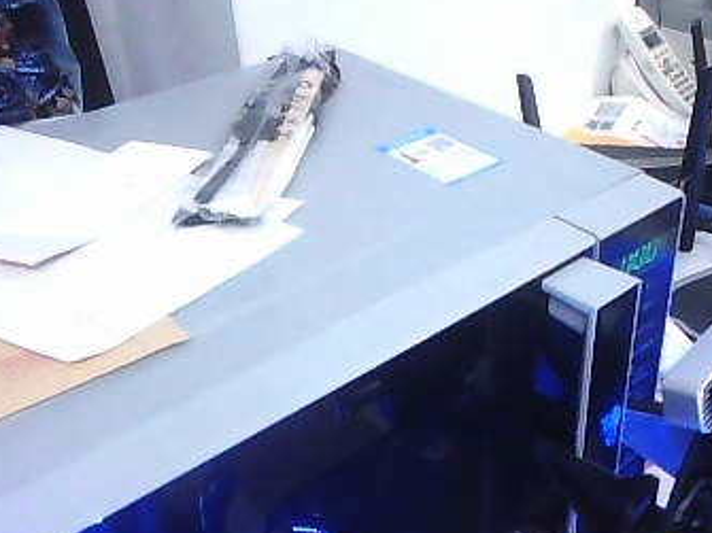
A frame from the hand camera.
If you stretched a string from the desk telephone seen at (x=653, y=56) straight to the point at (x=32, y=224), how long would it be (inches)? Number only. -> 34.2
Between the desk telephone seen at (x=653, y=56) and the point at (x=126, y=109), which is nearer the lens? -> point at (x=126, y=109)
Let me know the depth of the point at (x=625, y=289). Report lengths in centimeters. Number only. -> 44.7
